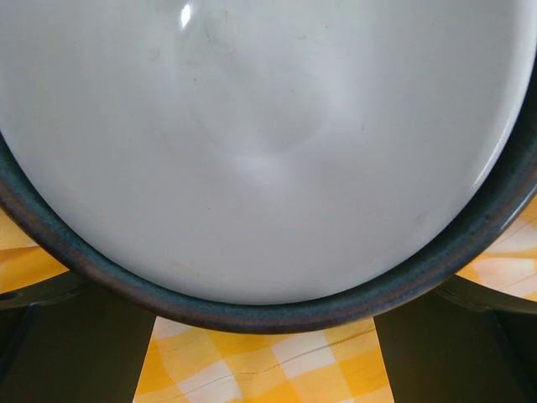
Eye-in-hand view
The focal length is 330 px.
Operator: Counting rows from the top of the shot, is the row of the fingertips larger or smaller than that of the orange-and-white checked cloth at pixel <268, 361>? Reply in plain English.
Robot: The row number is smaller for the fingertips.
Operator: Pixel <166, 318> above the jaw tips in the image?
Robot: No.
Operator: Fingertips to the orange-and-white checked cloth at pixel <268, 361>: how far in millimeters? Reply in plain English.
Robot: Distance from the claw tips to the orange-and-white checked cloth at pixel <268, 361> is estimated at 66mm.
